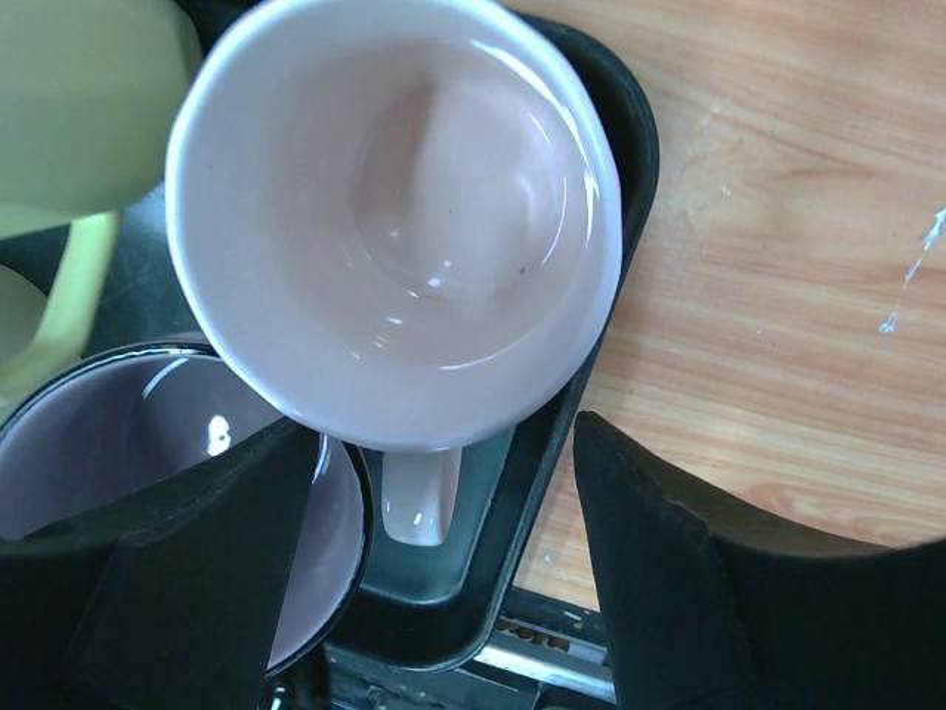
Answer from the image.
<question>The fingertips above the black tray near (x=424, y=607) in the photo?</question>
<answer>Yes</answer>
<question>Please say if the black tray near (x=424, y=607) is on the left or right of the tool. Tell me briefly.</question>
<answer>Left!</answer>
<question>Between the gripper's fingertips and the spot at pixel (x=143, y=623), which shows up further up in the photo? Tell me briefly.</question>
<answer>In the photo, the gripper's fingertips appear further up.</answer>
